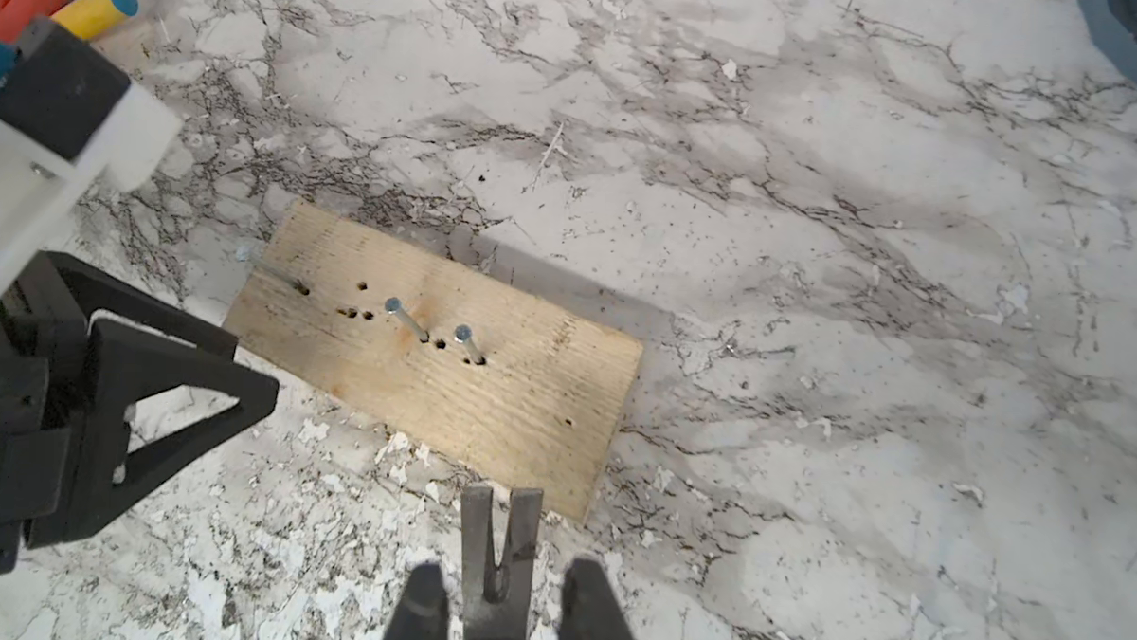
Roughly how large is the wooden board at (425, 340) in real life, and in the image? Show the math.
True span ≈ 19.5 cm
Edge pixels: (263, 259), (613, 434)
Span in pixels = √((613 − 263)² + (434 − 259)²) = 391 px
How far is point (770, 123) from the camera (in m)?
0.36
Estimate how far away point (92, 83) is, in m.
0.18
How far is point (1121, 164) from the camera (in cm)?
32.0
